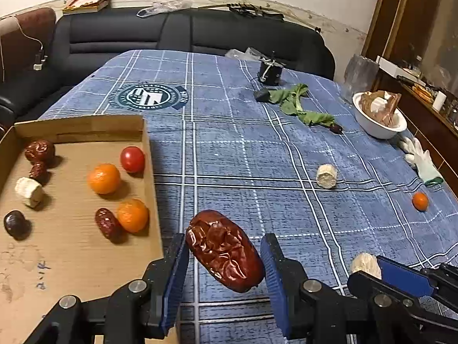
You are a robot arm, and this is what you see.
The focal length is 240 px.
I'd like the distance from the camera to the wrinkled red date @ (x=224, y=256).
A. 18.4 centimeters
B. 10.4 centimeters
B
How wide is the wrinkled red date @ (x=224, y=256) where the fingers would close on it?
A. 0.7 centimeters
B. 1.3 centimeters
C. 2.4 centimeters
C
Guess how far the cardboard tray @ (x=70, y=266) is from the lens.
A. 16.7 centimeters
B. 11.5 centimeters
A
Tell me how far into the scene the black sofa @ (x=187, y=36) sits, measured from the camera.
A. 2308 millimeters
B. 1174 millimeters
B
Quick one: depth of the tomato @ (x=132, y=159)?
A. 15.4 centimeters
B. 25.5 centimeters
B
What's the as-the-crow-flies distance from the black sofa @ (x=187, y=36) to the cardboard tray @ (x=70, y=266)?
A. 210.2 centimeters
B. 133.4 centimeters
B
